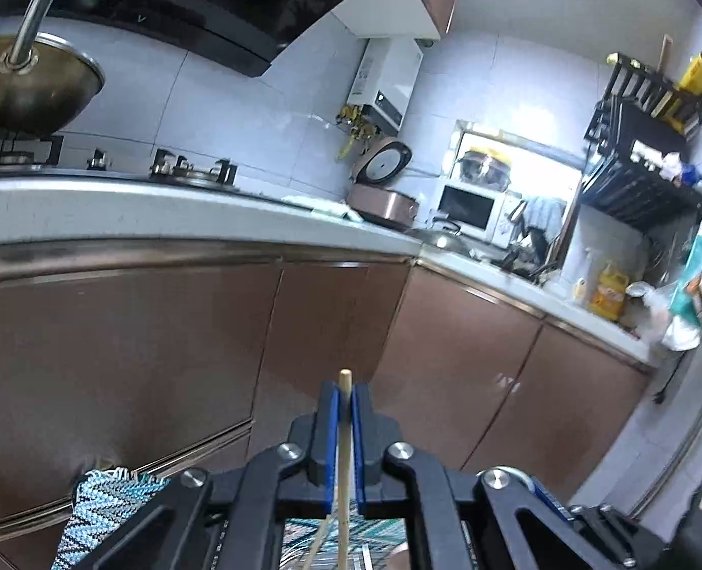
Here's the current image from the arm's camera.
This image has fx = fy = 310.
<question>Give the depth of point x=524, y=148 relative to the camera. Use meters. Digits only.</question>
<answer>1.315</answer>
<question>Figure out whether point x=388, y=289 or point x=234, y=337 is nearer the camera.</question>
<answer>point x=234, y=337</answer>
<question>which is deeper point x=413, y=182 or point x=101, y=445</question>
<answer>point x=413, y=182</answer>
<question>What distance is point x=494, y=237 from the camera at, in meters? Digits only.</question>
<answer>1.298</answer>
<question>Can you tell if point x=389, y=402 is more than 0.6 m away from the camera?</question>
<answer>Yep</answer>
<question>What's the as-the-crow-flies distance from point x=524, y=148 to point x=494, y=237, in meters? Digits only.</question>
<answer>0.548</answer>
<question>What distance separates point x=234, y=337 from point x=388, y=289, in meters? Digits only.</question>
<answer>0.542</answer>
